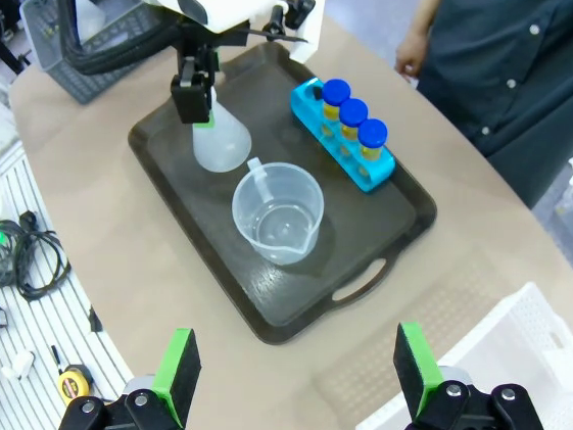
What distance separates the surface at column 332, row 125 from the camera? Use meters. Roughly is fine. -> Maybe 0.47 meters.
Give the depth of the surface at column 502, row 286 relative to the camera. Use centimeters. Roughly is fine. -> 45 centimeters.
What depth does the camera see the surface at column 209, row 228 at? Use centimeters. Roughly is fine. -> About 50 centimeters from the camera.
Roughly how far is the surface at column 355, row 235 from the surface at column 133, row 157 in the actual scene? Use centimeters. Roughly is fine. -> Looks like 36 centimeters.
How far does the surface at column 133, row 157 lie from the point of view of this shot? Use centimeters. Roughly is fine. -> 55 centimeters, roughly.
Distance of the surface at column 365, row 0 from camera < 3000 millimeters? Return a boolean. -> true
